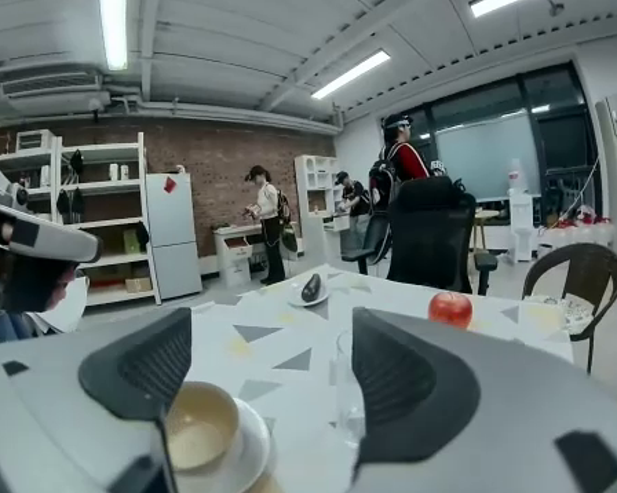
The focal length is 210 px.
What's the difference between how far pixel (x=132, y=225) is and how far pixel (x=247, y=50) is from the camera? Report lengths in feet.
about 1.5 ft

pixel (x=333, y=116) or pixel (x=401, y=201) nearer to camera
pixel (x=401, y=201)

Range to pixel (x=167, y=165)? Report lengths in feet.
about 7.8 ft

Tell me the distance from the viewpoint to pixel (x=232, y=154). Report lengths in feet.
about 9.8 ft

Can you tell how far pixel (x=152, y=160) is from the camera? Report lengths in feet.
about 7.3 ft

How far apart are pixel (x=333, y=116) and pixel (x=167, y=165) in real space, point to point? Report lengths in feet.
about 11.5 ft

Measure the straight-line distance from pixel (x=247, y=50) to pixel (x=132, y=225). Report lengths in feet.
about 8.8 ft

